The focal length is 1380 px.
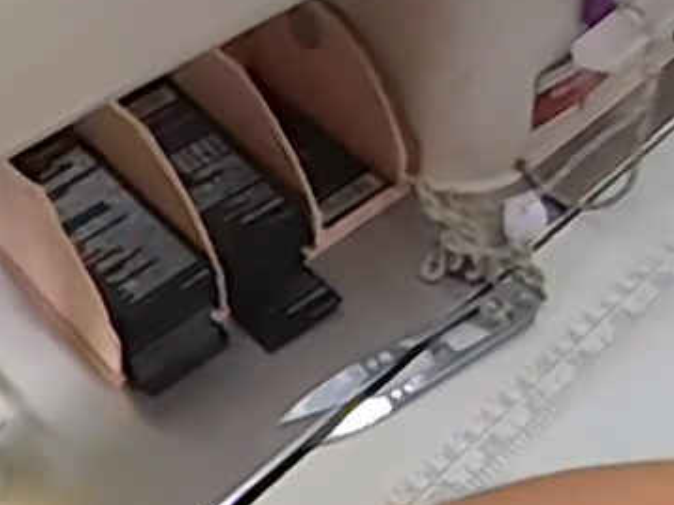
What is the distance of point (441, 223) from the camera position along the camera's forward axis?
53.6 cm

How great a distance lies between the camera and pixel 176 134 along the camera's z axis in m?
0.563

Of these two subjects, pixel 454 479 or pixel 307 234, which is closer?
pixel 454 479

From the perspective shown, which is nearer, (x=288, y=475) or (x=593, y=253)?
(x=288, y=475)

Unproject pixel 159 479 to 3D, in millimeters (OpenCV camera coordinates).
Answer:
(-62, 79, 482)

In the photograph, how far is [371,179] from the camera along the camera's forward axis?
56.0 cm

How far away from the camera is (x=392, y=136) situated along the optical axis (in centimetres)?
54.7

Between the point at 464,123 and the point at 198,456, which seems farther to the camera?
the point at 464,123

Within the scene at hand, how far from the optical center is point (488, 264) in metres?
0.528

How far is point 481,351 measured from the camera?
20.33 inches

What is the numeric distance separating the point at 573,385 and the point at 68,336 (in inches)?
7.36

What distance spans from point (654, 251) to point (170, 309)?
0.630 ft

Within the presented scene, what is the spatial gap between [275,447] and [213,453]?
0.022 metres

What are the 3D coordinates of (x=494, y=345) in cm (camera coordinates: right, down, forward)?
(5.8, 3.5, 51.7)

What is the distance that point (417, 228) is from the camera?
1.793ft

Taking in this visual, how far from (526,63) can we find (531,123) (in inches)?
1.39

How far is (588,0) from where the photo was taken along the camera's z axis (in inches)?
21.09

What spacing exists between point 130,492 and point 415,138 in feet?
0.590

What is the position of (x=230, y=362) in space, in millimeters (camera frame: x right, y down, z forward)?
(-39, 41, 512)

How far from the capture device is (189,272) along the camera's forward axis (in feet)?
1.615

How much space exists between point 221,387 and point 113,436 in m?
0.043
